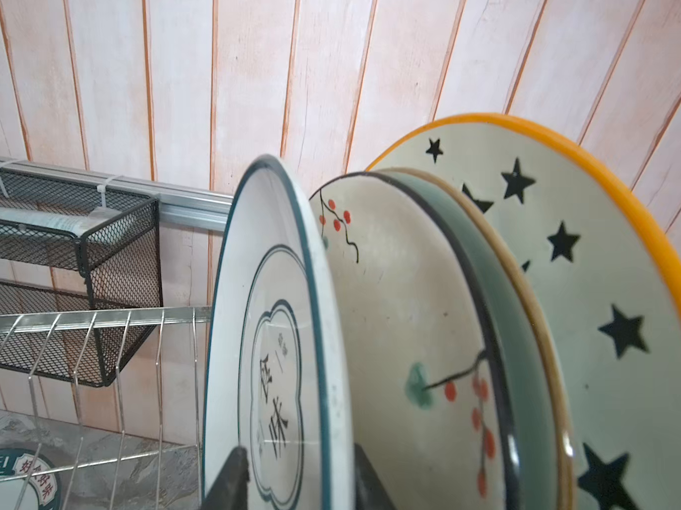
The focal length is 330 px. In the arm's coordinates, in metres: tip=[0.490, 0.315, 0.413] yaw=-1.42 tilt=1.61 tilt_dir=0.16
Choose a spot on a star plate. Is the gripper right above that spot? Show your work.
Star plate: pixel (616, 268)
Spot straight below the gripper: (300, 464)
Error right in the picture ≈ 0.079 m
Error up in the picture ≈ 0.017 m
Picture right, in the arm's axes = (cos(yaw), sin(yaw)) = (cos(-1.42), sin(-1.42)) = (0.150, -0.989)
Picture up, in the arm's axes = (-sin(yaw), cos(yaw)) = (0.989, 0.150)
Move = error right × picture right + error up × picture up = 0.079 × (0.150, -0.989) + 0.017 × (0.989, 0.150) = (0.029, -0.076) m
Target = tip + move = (0.490, 0.315) + (0.029, -0.076) = (0.519, 0.239) m
Length of the move = √(0.029² + (-0.076)²) = 0.081 m
Lined up (within 0.02 m)? 0.081 ≥ 0.02, so no
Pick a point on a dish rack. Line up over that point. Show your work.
Dish rack: pixel (45, 321)
Spot straight below the gripper: (300, 464)
Error right in the picture ≈ -0.182 m
Error up in the picture ≈ 0.141 m
Picture right, in the arm's axes = (cos(yaw), sin(yaw)) = (cos(-1.42), sin(-1.42)) = (0.150, -0.989)
Picture up, in the arm's axes = (-sin(yaw), cos(yaw)) = (0.989, 0.150)
Move = error right × picture right + error up × picture up = -0.182 × (0.150, -0.989) + 0.141 × (0.989, 0.150) = (0.112, 0.201) m
Target = tip + move = (0.490, 0.315) + (0.112, 0.201) = (0.602, 0.516) m
Length of the move = √(0.112² + 0.201²) = 0.230 m
Lined up already (within 0.02 m)? 0.230 ≥ 0.02, so no
